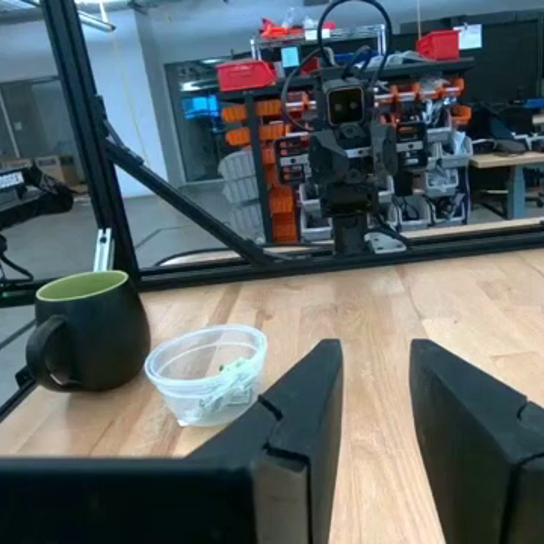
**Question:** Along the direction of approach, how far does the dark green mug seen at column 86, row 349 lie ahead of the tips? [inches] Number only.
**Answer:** 11.7

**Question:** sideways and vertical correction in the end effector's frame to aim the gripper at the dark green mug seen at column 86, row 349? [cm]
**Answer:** 23.1 to the left; 16.6 down

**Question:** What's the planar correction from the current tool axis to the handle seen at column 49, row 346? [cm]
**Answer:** 25.2 to the left; 15.2 down

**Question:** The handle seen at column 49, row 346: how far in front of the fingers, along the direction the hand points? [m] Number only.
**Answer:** 0.276

